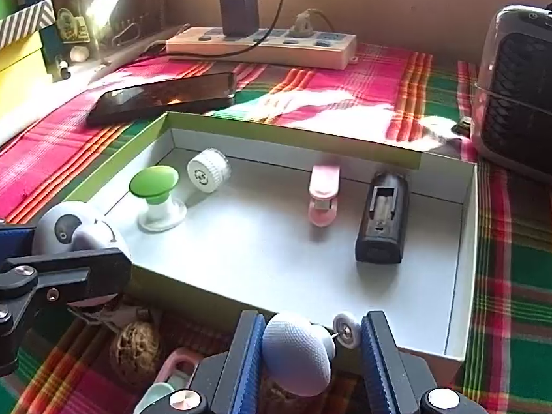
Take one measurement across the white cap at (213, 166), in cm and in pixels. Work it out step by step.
Physical span ≈ 3.0 cm
Opposite edges: (192, 183), (225, 157)
Span in the image = √((225 − 192)² + (183 − 157)²) = 42 px
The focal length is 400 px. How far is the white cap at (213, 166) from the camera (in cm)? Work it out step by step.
Distance from the camera = focal length × physical span ÷ span in the image = 400 × 3.0 ÷ 42 = 28.6 cm
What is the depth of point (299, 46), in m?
0.451
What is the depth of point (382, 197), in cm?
24.3
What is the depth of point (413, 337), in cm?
19.4
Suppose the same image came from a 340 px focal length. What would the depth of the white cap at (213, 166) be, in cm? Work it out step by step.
Distance from the camera = focal length × physical span ÷ span in the image = 340 × 3.0 ÷ 42 = 24.3 cm
